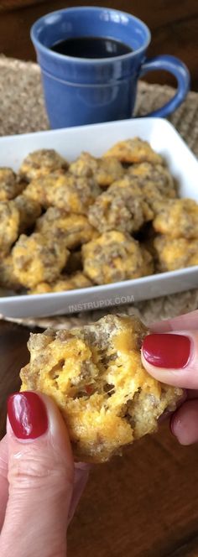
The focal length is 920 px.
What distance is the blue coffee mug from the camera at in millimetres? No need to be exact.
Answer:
roughly 690 mm
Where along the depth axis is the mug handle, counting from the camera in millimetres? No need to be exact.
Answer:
roughly 736 mm
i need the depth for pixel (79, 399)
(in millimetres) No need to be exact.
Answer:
roughly 444 mm
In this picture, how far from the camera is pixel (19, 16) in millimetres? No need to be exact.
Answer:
roughly 932 mm
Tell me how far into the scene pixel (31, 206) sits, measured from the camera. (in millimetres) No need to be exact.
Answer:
roughly 651 mm
